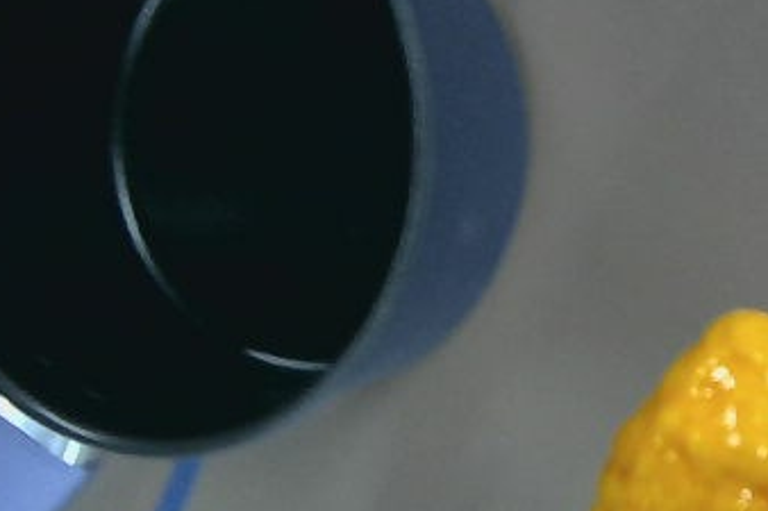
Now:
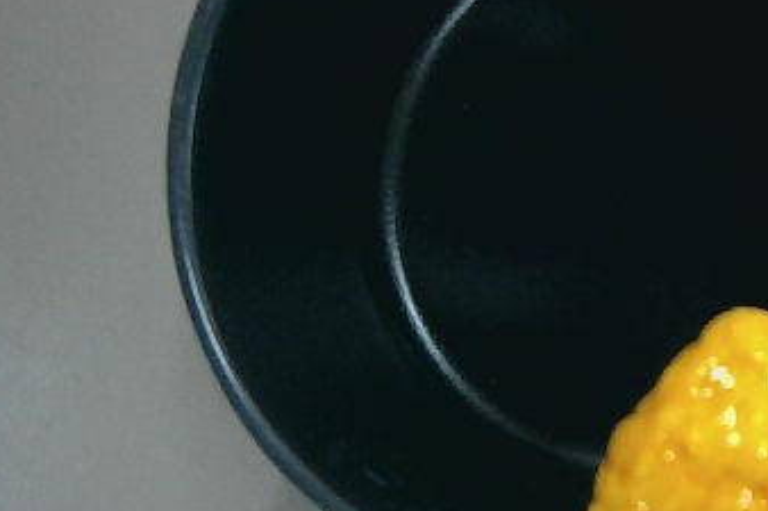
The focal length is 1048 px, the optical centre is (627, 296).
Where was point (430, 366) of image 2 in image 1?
[144, 279]
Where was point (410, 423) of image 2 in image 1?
[105, 324]
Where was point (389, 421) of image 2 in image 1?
[83, 321]
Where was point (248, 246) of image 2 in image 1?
out of view
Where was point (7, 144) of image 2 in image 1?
out of view
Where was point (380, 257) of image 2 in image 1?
[107, 187]
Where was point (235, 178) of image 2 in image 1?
out of view
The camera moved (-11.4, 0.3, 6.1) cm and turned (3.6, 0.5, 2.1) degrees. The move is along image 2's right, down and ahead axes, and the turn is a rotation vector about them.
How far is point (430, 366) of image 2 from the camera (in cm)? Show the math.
Same point in image 1: (144, 279)
Lens distortion: small
With the camera's turn undone = (144, 279) rotated by (-3.6, -0.5, -2.1) degrees = (133, 363)
Disparity in x = 133 - 430 = -297 px
Pixels from centre = 133 - 627 = -494 px
Depth = (focal length · move right - pixels from centre · move ahead) / disparity = (1048 · (-11.4) - (-494) · 6.1) / (-297) = (-11947.2 - (-3013.4)) / (-297) = -8933.8 / (-297) = 30.1 cm
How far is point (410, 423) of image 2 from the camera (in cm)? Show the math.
Same point in image 1: (105, 324)
Lens distortion: small
With the camera's turn undone = (105, 324) rotated by (-3.6, -0.5, -2.1) degrees = (94, 410)
Disparity in x = 94 - 410 = -316 px
Pixels from centre = 94 - 627 = -533 px
Depth = (focal length · move right - pixels from centre · move ahead) / disparity = (1048 · (-11.4) - (-533) · 6.1) / (-316) = (-11947.2 - (-3251.3)) / (-316) = -8695.9 / (-316) = 27.5 cm
